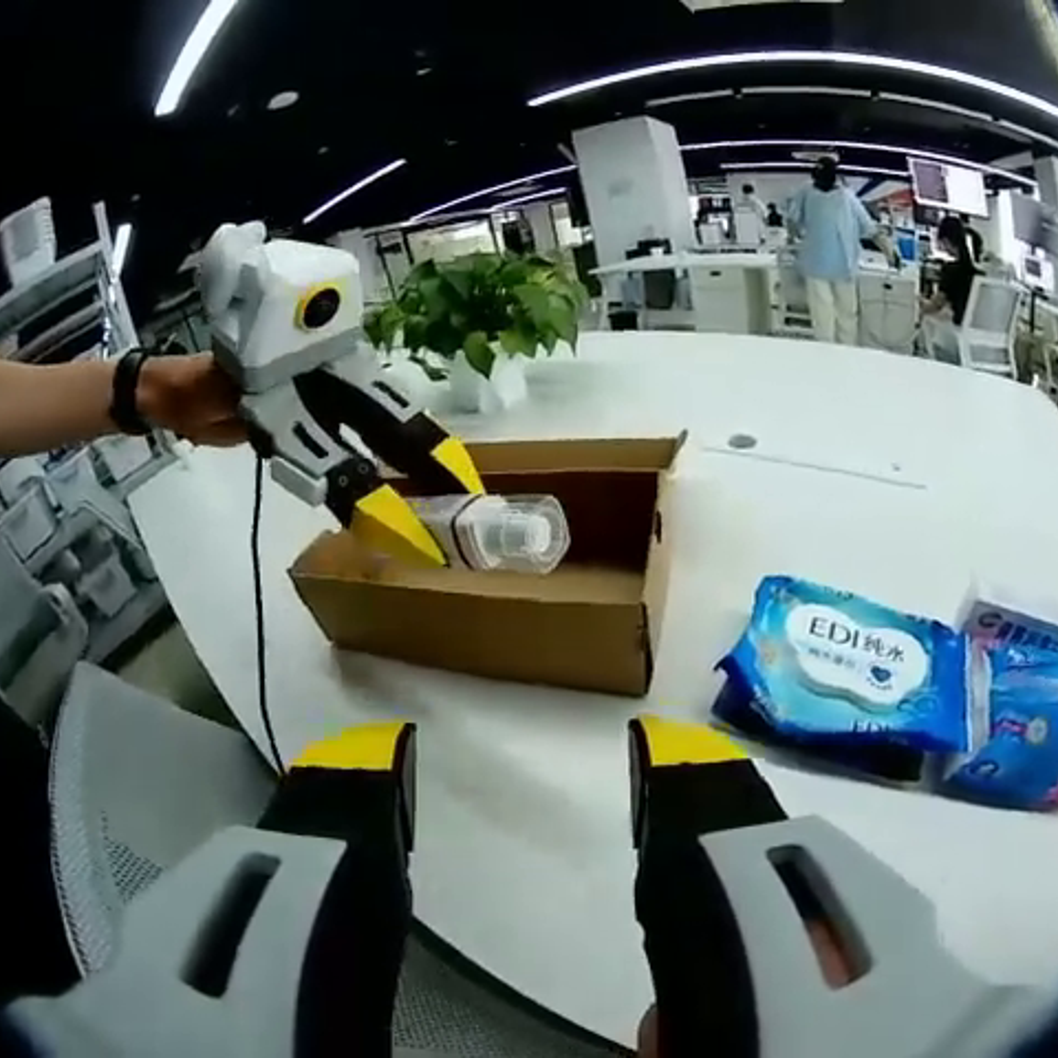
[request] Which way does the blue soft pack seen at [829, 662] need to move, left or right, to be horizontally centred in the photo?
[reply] left
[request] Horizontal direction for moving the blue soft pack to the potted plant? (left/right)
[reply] left
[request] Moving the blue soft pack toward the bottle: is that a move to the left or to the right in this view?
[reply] left
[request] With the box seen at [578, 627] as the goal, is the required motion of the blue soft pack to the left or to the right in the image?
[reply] left
